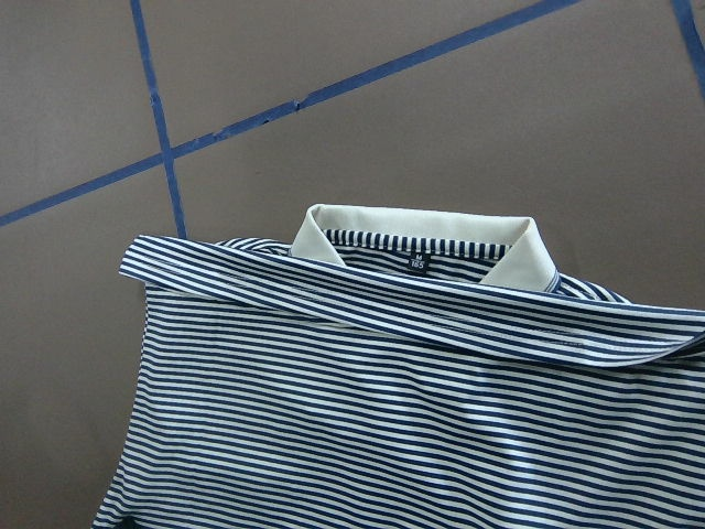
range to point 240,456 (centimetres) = 34.9
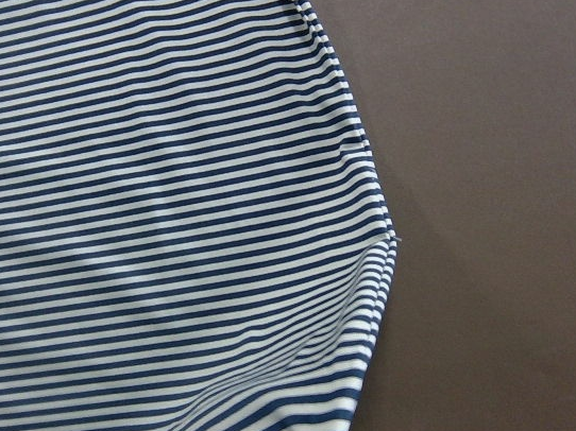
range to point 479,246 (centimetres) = 23.7
